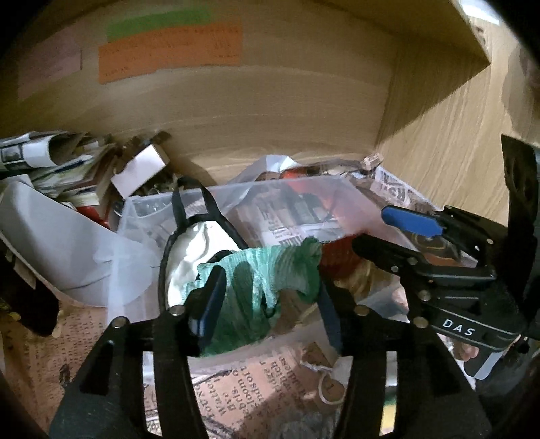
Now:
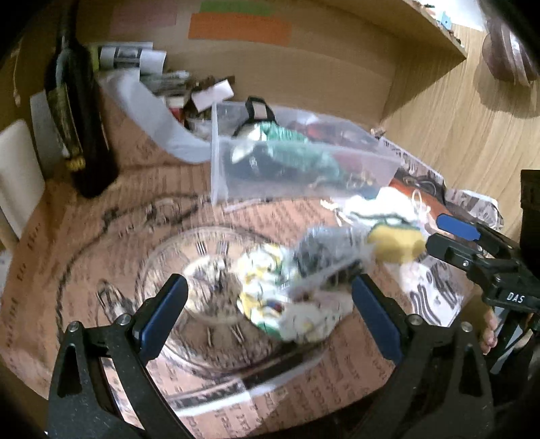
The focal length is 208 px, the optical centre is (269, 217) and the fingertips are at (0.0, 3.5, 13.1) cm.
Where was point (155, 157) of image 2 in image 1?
[84, 292]
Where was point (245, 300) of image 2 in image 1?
out of view
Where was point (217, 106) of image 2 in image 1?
[134, 206]
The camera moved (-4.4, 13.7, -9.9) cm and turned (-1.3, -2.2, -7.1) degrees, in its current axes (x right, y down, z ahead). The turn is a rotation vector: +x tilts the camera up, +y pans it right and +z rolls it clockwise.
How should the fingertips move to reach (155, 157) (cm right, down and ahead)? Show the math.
Same point in image 1: (84, 292)
Lens distortion: too large to triangulate
Estimated depth ≈ 23.4 cm
Right of the camera ≈ -15.0 cm
Down from the camera ≈ -7.9 cm
From the fingertips = (right, down, depth) − fingertips = (-15.0, -7.9, 23.4) − (0.0, 3.5, 13.1) = (-15.0, -11.4, 10.3) cm
Would closing now pinch that exact spot? no
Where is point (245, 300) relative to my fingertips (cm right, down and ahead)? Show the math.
Same point in image 1: out of view, so can't triangulate
Estimated depth ≈ 12.6 cm
Right of the camera ≈ -1.6 cm
Down from the camera ≈ 5.3 cm
From the fingertips = (right, down, depth) − fingertips = (-1.6, 5.3, 12.6) − (0.0, 3.5, 13.1) = (-1.6, 1.8, -0.5) cm
Would closing now pinch that exact spot? maybe
